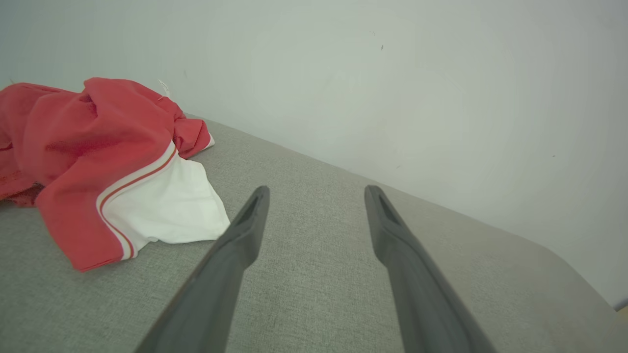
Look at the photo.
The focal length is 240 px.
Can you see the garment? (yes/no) Yes
